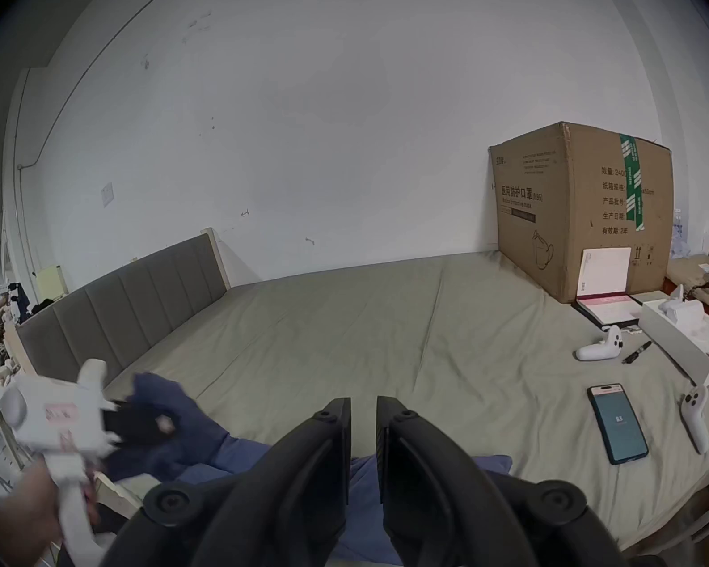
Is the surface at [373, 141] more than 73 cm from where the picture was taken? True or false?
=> true
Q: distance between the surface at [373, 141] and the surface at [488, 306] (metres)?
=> approximately 0.872 m
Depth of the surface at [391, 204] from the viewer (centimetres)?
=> approximately 114.5 cm
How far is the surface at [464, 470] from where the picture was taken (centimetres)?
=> approximately 5.3 cm
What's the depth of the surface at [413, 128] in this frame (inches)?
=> approximately 39.3 in
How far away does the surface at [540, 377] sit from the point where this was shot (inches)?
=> approximately 14.3 in
